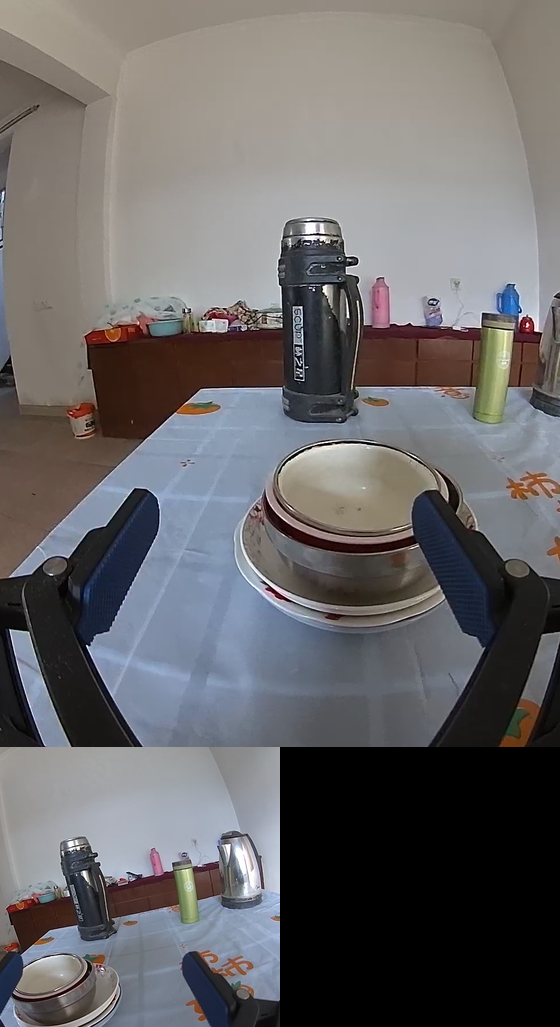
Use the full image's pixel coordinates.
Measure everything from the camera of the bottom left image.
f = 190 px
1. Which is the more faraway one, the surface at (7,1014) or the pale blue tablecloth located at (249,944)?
pale blue tablecloth located at (249,944)
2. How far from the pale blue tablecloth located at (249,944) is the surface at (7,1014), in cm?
50.3
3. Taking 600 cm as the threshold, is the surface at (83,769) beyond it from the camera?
No
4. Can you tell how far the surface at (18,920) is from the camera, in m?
2.329
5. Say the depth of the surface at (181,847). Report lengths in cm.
260.6
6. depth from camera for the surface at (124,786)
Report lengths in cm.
250.7
